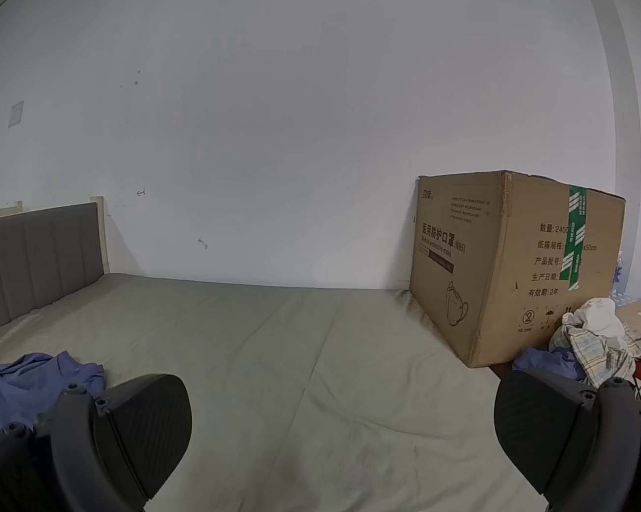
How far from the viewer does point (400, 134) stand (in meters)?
1.056

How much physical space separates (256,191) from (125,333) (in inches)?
29.00

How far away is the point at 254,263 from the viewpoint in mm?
1200

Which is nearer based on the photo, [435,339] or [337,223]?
[435,339]

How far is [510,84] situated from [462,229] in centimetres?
95.0

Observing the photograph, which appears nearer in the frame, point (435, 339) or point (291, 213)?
point (435, 339)

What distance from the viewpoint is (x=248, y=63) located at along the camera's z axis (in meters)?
0.988

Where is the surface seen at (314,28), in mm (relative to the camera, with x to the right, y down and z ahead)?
(-49, -986, 942)

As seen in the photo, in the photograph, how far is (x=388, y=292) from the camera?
3.793 ft

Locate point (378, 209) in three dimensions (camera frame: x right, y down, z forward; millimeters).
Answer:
(243, -197, 1137)

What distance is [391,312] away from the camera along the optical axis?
952 millimetres

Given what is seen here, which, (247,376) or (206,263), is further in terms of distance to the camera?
(206,263)

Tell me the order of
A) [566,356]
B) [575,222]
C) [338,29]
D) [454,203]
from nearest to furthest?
1. [566,356]
2. [575,222]
3. [454,203]
4. [338,29]

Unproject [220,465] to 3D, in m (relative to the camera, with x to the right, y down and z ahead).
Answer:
(-0.168, 0.339, 0.353)

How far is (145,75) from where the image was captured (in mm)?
989

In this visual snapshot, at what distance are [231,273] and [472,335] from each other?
986 mm

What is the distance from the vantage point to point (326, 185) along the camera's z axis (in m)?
1.116

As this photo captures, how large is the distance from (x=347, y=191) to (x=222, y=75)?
76.7cm

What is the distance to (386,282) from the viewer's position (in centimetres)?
121.5

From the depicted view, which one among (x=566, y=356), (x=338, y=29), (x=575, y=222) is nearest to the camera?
(x=566, y=356)

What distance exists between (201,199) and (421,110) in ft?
3.363

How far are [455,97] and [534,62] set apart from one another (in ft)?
1.963

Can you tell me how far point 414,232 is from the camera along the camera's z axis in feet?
3.798
